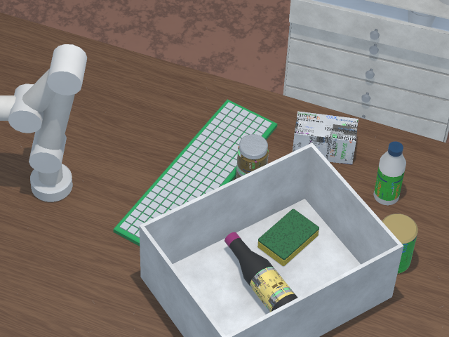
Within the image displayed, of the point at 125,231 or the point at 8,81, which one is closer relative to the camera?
the point at 125,231

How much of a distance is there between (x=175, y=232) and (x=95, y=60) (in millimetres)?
608

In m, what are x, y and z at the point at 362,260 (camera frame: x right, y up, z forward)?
(0.276, -0.183, 2.633)

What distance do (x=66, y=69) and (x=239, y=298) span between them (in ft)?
1.854

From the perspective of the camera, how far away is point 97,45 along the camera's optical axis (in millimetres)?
3028

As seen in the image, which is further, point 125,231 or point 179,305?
point 125,231

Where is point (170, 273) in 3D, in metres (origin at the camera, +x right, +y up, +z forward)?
(-0.101, -0.195, 2.440)

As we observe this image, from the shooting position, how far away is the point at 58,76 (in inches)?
96.20

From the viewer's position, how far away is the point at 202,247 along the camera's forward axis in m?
2.654

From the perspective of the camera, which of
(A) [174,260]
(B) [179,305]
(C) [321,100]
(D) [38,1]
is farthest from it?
(D) [38,1]

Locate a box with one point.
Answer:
(327, 135)

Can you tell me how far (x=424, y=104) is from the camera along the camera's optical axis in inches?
156.41

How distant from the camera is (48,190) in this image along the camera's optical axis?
2704 millimetres

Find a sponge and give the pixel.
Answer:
[288, 237]

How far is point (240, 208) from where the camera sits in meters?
2.634

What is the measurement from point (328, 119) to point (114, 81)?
502mm

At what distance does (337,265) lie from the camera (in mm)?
2643

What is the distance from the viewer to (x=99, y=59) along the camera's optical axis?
299.9 centimetres

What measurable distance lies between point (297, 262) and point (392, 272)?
21.3cm
